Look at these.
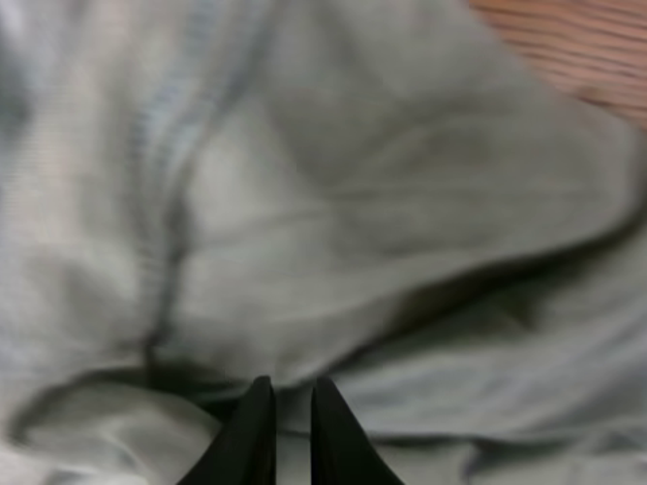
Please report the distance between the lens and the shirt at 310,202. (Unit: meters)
~0.114 m
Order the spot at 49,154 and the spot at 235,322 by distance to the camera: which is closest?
the spot at 49,154
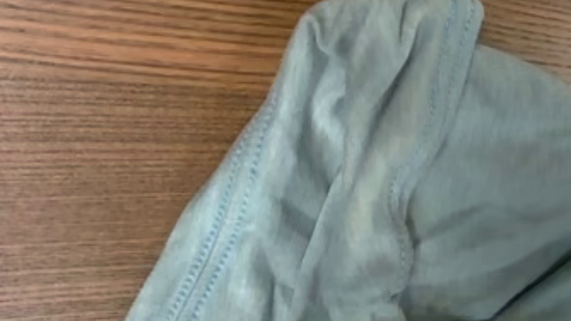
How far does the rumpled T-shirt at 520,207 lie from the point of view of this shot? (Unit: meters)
~0.190 m
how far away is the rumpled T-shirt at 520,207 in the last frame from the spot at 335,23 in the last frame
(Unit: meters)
~0.093 m
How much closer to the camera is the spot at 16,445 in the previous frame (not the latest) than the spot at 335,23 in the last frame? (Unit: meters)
0.053 m
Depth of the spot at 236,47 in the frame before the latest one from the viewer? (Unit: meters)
~0.095 m
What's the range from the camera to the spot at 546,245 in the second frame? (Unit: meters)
~0.196 m
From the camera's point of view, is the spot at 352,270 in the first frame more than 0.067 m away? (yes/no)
yes
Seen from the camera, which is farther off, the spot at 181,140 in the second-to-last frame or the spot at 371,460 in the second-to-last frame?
the spot at 181,140 in the second-to-last frame
